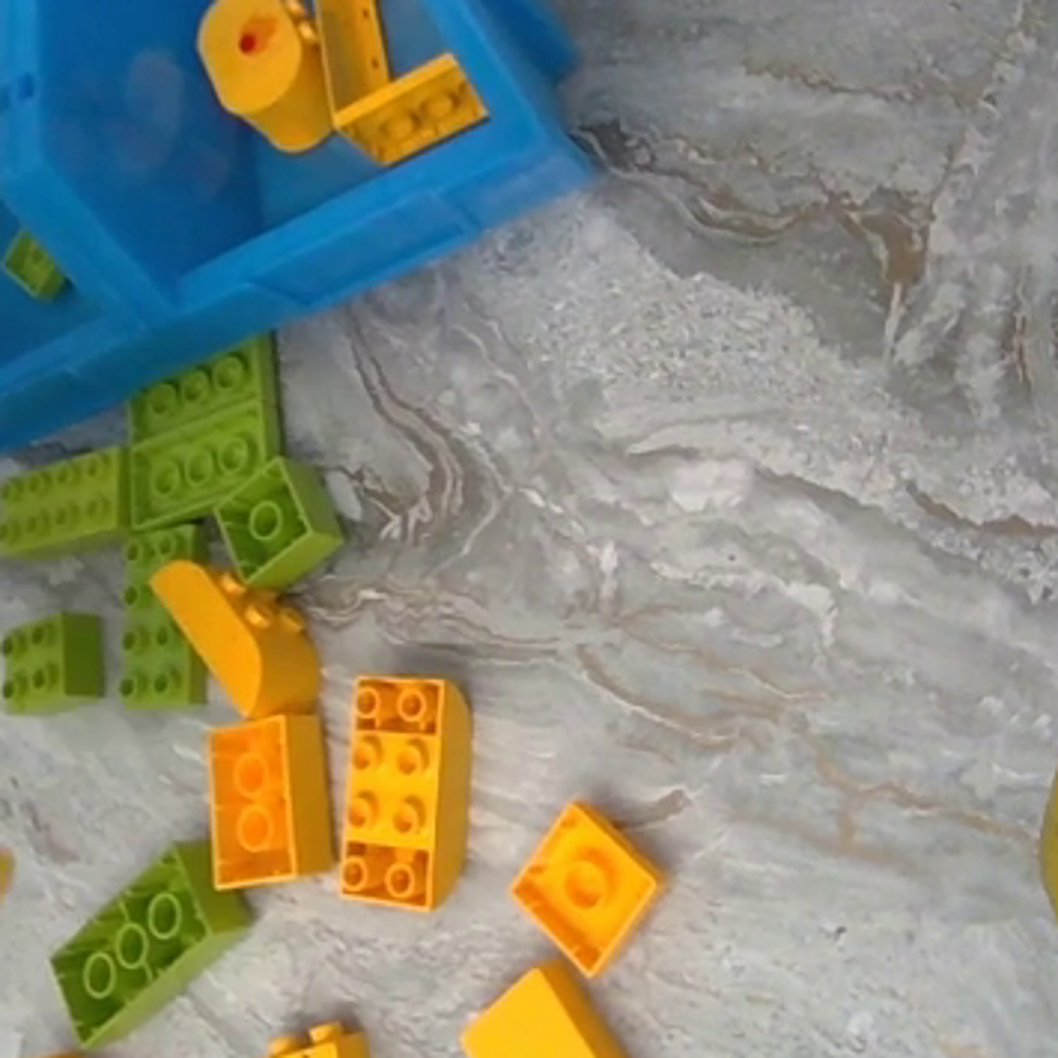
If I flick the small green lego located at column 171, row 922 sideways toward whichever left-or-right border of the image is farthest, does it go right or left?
right
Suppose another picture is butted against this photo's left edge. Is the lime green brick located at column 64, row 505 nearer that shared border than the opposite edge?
yes
